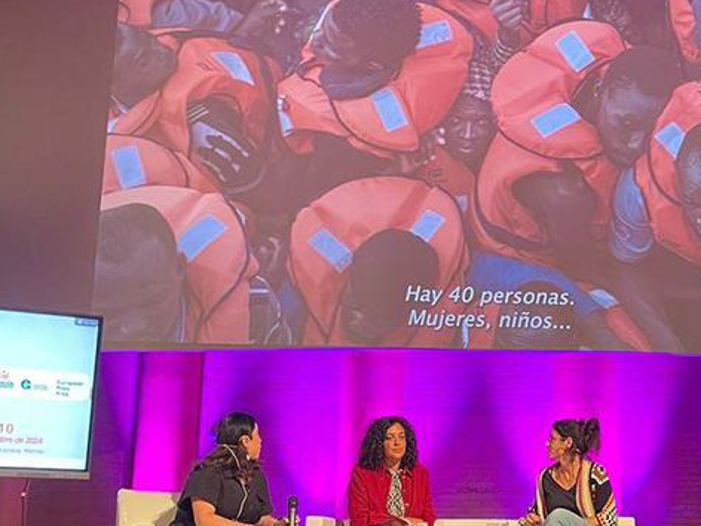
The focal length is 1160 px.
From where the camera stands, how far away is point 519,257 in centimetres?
558

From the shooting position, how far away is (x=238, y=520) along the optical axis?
460 centimetres

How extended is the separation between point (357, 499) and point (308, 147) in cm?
182

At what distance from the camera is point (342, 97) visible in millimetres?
5835

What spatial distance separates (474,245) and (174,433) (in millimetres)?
2081

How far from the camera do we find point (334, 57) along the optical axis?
232 inches

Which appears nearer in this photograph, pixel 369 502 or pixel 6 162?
pixel 369 502

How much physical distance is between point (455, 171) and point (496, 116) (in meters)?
0.35

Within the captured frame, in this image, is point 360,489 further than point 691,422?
No

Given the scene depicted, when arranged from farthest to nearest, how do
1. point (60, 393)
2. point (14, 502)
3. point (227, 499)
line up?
point (14, 502) > point (60, 393) > point (227, 499)

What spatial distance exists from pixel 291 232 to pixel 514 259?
3.58 ft

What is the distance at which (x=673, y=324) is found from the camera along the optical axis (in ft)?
17.7

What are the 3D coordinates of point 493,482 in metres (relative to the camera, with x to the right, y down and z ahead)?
(0.79, 1.21, 6.37)

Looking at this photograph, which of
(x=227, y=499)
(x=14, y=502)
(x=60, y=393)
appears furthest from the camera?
(x=14, y=502)

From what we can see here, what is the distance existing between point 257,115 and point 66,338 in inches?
55.4

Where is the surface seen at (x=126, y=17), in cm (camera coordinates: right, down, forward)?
(-112, -124, 605)

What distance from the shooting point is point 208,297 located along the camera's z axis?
5691 mm

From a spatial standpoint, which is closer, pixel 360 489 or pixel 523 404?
pixel 360 489

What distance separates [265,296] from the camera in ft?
18.6

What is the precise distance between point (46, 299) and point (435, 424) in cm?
217

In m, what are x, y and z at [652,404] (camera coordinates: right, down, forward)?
(1.68, 0.79, 6.34)

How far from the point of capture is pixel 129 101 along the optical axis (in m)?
5.96

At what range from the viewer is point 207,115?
5.89m
